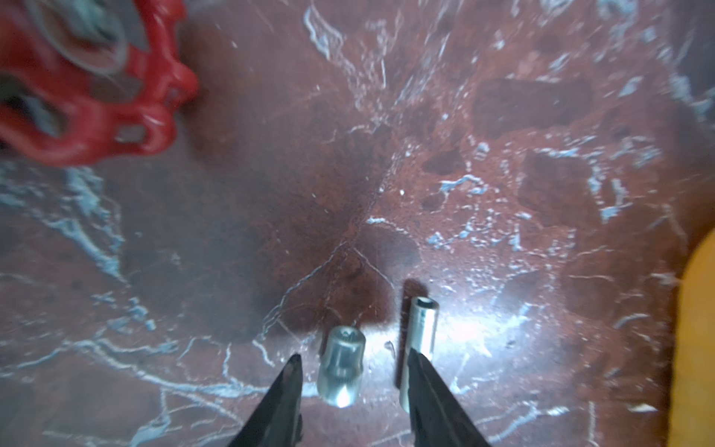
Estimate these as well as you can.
Comparing how far the red valve handwheel @ [167, 97] and the long socket @ [423, 308] are from the camera, the nearer is the red valve handwheel.
The vector from the red valve handwheel @ [167, 97] to the long socket @ [423, 308] has a length of 11 centimeters.
The short socket @ [341, 360] lies at roughly 10 centimeters from the camera.
